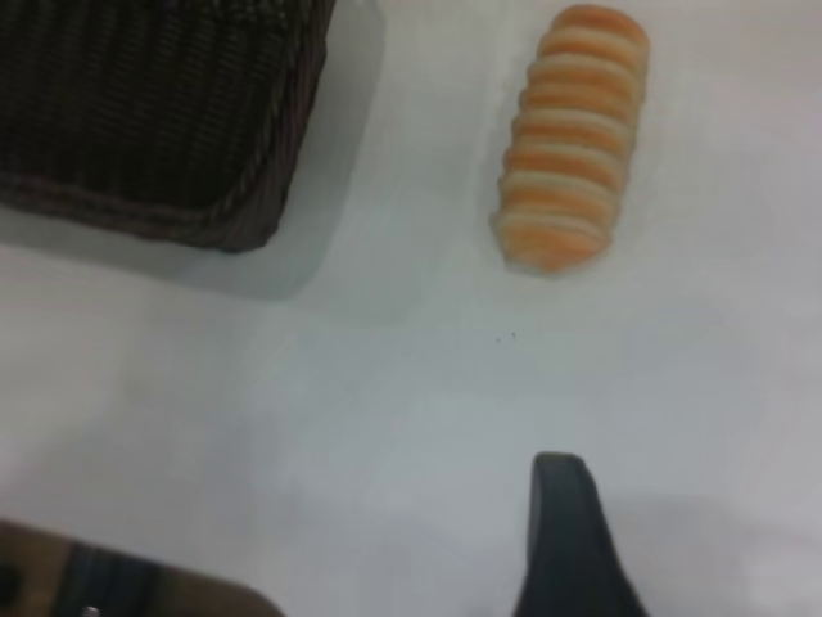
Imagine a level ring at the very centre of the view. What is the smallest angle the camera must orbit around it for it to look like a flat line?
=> Approx. 74°
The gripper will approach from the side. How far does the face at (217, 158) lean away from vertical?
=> Approx. 88°
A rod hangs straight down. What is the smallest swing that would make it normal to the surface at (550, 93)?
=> Approx. 23°
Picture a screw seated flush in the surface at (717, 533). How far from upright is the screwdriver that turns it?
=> Approx. 0°
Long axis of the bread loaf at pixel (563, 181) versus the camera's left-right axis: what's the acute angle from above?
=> Approx. 76°
